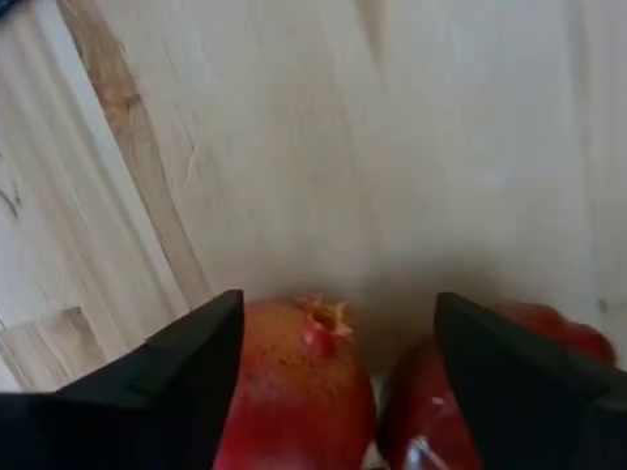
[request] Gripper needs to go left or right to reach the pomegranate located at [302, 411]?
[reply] left
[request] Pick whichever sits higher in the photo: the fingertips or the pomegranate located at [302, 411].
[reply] the fingertips
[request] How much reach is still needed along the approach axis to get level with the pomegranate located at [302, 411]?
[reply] about 8mm
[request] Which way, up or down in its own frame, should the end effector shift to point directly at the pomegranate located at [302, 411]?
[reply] down
